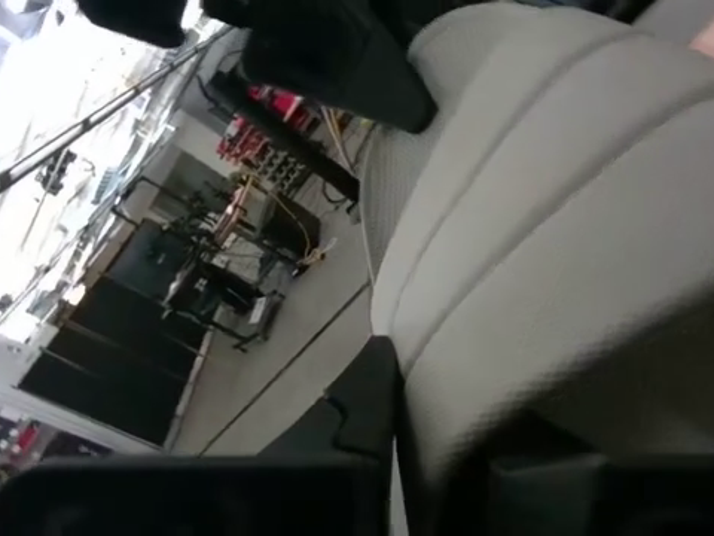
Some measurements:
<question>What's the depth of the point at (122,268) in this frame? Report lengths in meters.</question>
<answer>4.41 metres</answer>
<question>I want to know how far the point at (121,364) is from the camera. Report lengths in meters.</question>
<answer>4.46 metres</answer>
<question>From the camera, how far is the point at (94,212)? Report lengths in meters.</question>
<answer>4.54 metres</answer>
